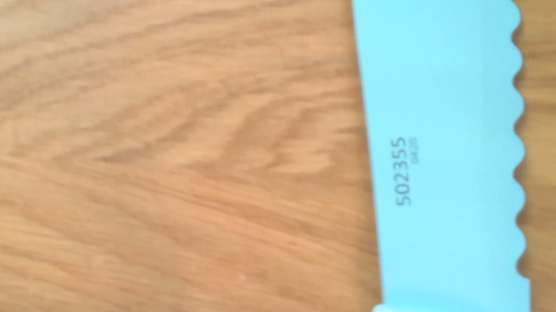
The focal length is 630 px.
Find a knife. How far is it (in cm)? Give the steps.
Position in the image: (441, 125)
Edges: (369, 138), (514, 129)
Span in the image = √((514 - 369)² + (138 - 129)²) = 145 px
Actual span ≈ 3.1 cm
Depth = focal length · actual span / span in the image = 630 · 3.1 / 145 = 13.5 cm
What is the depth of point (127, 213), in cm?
14.0
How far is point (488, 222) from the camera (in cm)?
13.5
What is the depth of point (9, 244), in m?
0.14
